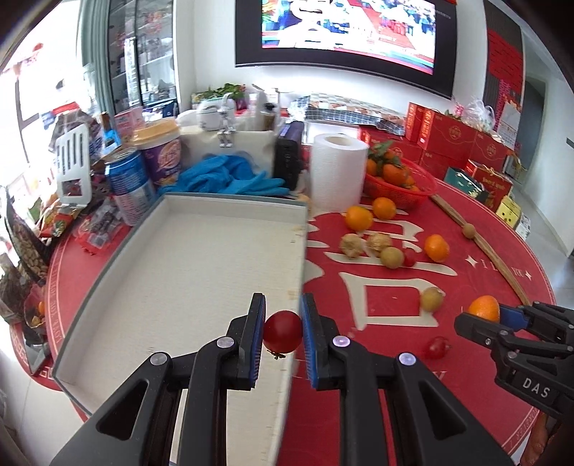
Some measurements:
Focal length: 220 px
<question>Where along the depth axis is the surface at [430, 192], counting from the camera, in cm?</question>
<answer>27.7 cm</answer>
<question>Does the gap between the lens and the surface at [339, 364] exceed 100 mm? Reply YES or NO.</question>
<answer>NO</answer>
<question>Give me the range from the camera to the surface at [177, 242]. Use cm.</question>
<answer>25.6 cm</answer>
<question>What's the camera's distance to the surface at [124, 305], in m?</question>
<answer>0.185 m</answer>
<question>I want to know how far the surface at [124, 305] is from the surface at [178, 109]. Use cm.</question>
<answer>192.6 cm</answer>
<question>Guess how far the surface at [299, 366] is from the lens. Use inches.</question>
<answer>6.3 in</answer>
